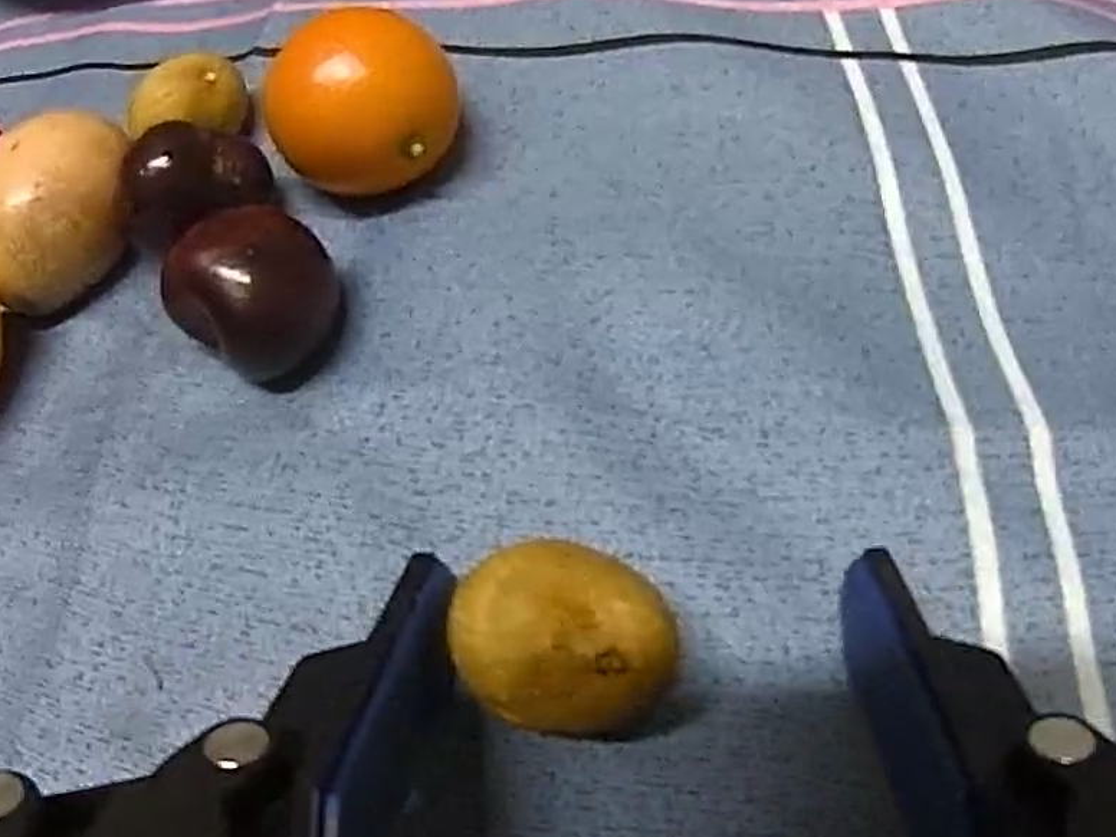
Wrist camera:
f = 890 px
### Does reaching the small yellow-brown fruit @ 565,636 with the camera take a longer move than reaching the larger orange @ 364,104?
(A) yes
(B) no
B

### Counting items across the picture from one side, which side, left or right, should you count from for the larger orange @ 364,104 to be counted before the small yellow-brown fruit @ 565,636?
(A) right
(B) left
B

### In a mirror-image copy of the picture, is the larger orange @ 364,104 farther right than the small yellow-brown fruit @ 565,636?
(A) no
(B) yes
B

